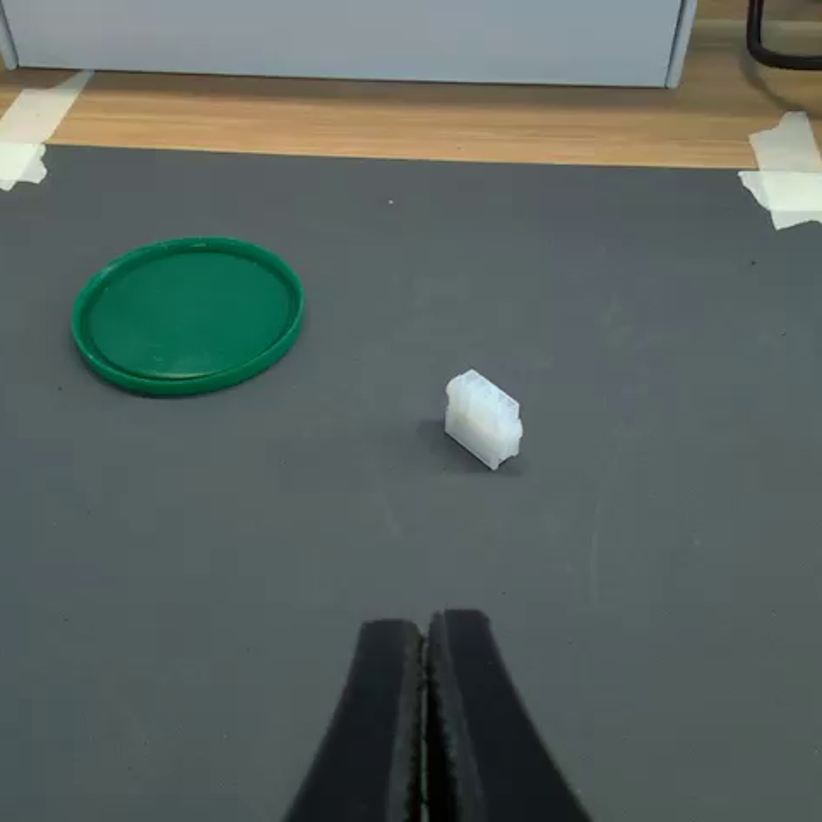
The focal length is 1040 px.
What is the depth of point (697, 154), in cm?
47.9
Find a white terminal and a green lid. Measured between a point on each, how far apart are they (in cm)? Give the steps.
White terminal: pixel (482, 420), depth ≈ 34.7 cm
Green lid: pixel (187, 315), depth ≈ 40.3 cm
Gap in the image plane ≈ 11.6 cm
Depth gap = 40.3 − 34.7 = 5.6 cm
Distance = √(gap in the image plane² + depth gap²) = √(11.6² + 5.6²) = 12.9 cm
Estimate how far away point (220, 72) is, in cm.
53.9
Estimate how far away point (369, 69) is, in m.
0.53
